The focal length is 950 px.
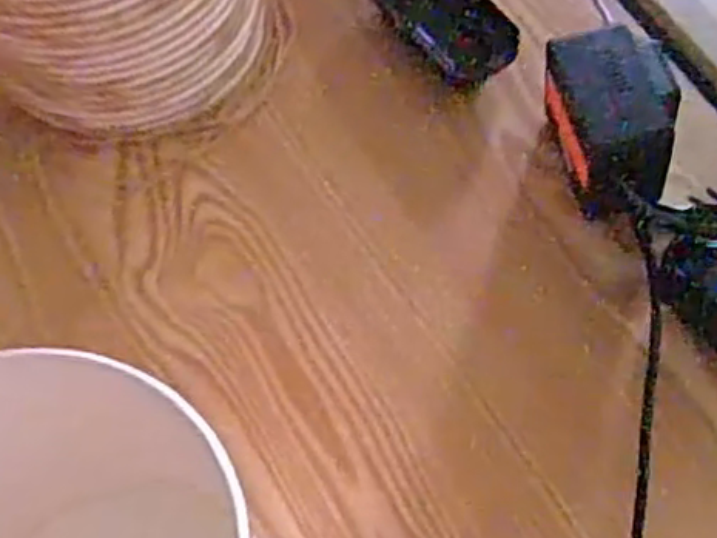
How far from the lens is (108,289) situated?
1.749 feet

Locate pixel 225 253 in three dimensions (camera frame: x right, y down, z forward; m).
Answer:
(-0.068, -0.008, 0.535)

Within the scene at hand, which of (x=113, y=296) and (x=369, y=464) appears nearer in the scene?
(x=369, y=464)

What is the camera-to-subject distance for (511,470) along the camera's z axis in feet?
1.51

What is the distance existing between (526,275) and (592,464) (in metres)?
0.11

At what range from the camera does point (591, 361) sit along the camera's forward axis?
0.47 metres

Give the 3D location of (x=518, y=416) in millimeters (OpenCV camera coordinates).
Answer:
(80, 74, 473)

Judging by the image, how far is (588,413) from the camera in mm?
459

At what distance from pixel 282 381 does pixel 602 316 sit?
16.6 centimetres

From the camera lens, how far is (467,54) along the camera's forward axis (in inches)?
22.25

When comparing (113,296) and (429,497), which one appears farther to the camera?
(113,296)

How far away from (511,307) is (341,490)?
0.13m

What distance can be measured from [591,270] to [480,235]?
6.6 centimetres

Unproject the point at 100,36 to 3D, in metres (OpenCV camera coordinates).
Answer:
(-0.124, -0.116, 0.511)

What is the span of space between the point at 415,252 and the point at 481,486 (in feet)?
0.44

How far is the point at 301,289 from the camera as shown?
52.2 cm

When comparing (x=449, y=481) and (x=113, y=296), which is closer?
(x=449, y=481)

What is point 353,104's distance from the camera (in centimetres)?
56.9

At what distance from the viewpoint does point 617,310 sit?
1.577 feet

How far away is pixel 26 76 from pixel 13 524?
0.826ft

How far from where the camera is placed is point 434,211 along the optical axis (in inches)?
21.15
